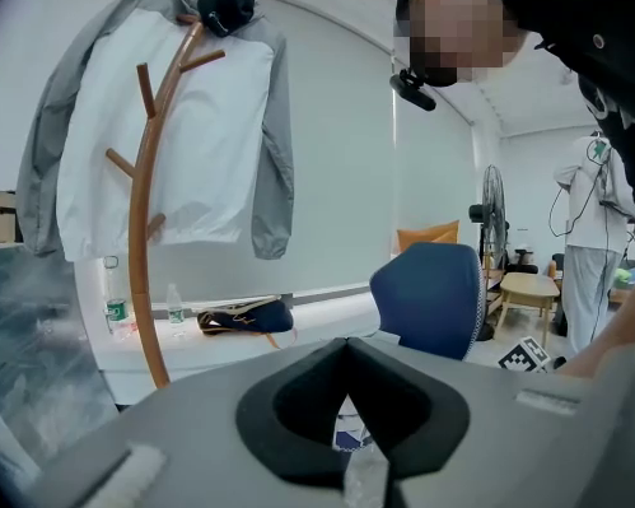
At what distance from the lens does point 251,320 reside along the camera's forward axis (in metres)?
0.807

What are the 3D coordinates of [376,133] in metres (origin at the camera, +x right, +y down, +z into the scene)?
(0.407, -0.892, 1.214)

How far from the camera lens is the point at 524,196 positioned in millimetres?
1980

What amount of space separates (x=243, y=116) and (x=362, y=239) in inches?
40.18

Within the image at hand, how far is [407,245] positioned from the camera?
51.31 inches

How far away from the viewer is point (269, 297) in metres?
0.990

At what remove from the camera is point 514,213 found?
2.151 m

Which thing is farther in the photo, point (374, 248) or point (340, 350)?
point (374, 248)

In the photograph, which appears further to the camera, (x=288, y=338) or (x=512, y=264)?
(x=512, y=264)

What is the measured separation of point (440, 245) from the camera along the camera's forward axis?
581 millimetres

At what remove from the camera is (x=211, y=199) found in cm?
37.6

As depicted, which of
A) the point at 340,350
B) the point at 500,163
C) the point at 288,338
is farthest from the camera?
the point at 500,163

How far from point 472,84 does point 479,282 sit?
3.088 metres

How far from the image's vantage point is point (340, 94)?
1.050m

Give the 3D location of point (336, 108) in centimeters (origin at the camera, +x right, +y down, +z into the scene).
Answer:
(9.6, -93.6, 105.1)

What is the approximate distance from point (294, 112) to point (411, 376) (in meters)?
1.232

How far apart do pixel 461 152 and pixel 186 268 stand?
295.2cm

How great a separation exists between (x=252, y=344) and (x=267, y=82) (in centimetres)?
91.4

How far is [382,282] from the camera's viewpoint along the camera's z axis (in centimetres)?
72.8

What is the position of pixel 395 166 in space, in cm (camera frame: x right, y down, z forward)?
(58.9, -68.7, 132.3)

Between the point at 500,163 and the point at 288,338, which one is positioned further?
the point at 500,163

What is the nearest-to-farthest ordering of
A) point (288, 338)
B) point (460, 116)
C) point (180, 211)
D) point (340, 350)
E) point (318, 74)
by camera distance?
point (340, 350) < point (180, 211) < point (288, 338) < point (318, 74) < point (460, 116)

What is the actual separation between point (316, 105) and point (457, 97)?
7.181 feet
